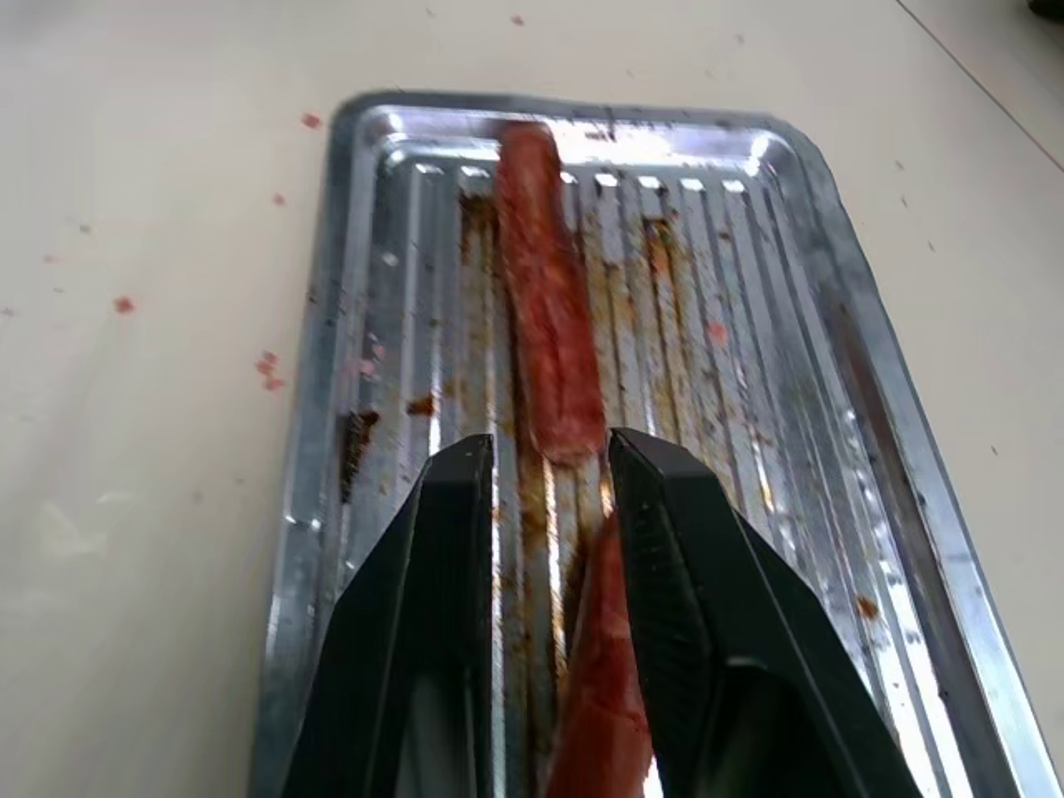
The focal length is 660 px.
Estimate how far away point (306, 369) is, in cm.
14.7
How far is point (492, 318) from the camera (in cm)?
16.7
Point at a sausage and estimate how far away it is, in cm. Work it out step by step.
Pixel: (541, 266)
Opposite edges: (511, 298), (585, 287)
Span in pixels = √((585 - 511)² + (298 - 287)²) = 75 px
True span ≈ 1.8 cm
Distance from the camera = focal length × true span / span in pixels = 660 × 1.8 / 75 = 15.8 cm
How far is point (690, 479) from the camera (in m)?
0.075
